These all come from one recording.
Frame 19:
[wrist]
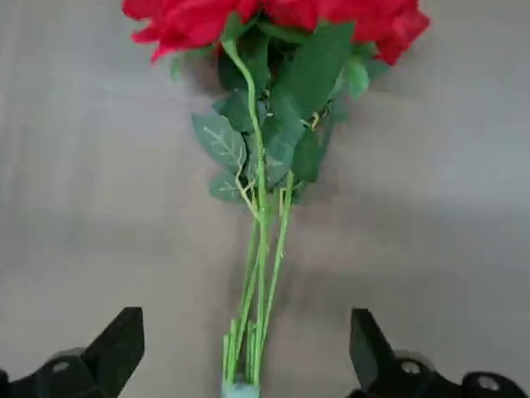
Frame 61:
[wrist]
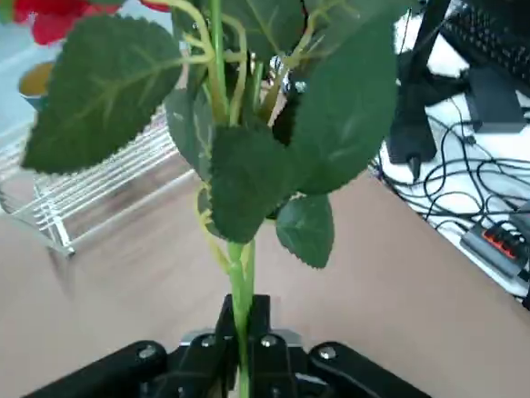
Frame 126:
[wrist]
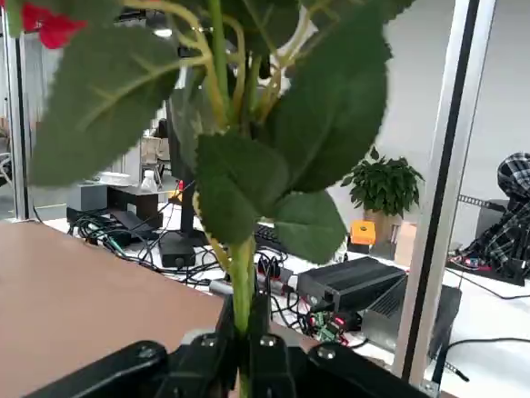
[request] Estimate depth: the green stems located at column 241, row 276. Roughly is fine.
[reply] 124 millimeters
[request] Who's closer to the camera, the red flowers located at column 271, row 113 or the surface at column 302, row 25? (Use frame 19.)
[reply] The surface at column 302, row 25
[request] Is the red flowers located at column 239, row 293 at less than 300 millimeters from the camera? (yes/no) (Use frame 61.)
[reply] Yes
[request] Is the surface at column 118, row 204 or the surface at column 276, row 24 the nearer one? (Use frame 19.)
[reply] The surface at column 276, row 24
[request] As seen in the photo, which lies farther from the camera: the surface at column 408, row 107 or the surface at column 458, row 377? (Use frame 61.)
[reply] The surface at column 408, row 107
